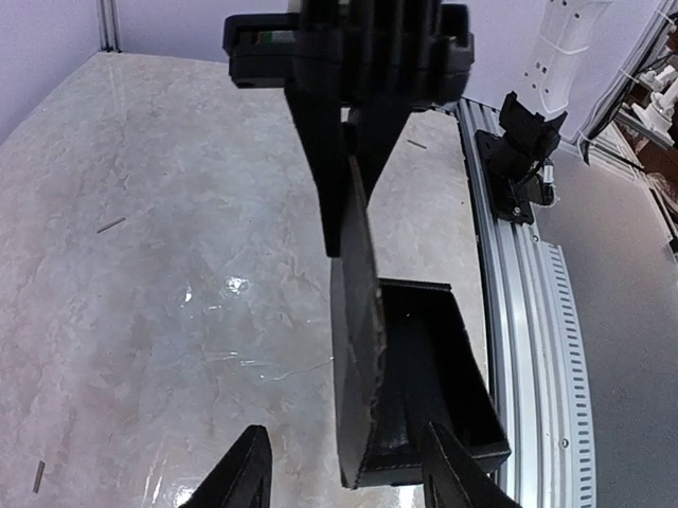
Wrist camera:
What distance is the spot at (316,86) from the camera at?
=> I'd say 12.0 cm.
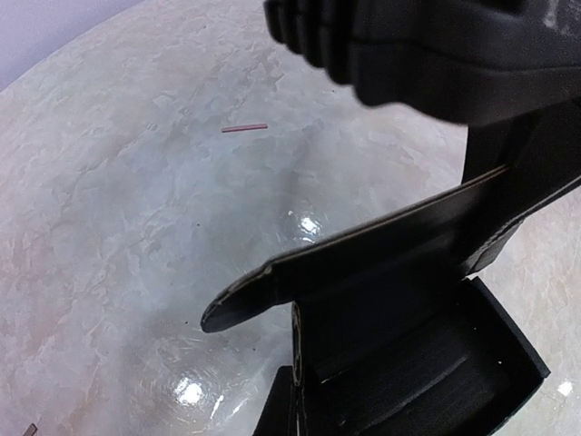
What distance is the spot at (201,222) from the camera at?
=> I'd say 19.6 cm.
